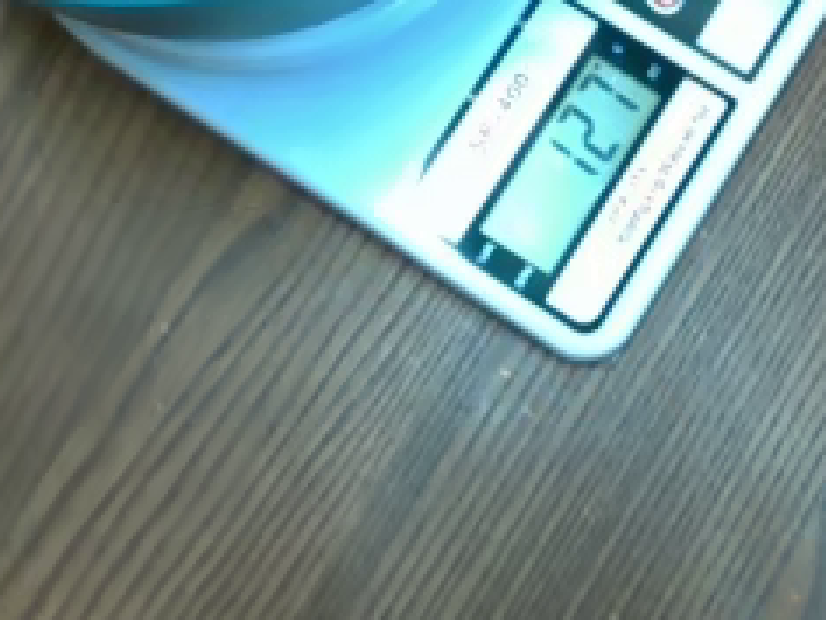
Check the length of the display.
5.1 centimetres
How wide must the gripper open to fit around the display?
2.0 centimetres
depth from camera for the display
27.4 centimetres
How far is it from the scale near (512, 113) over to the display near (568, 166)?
1.9 centimetres
